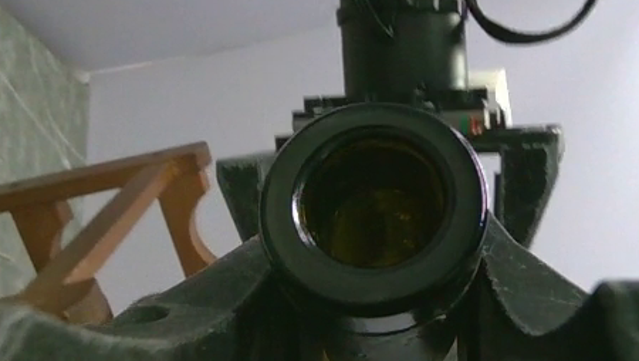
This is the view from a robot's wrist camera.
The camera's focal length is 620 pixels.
| lens-to-point (611, 152) distance | 28.8 inches |
| depth gap point (504, 284) vs point (36, 324) | 1.7 inches |
| depth of point (571, 115) | 30.0 inches |
| point (474, 229) observed depth | 3.3 inches |
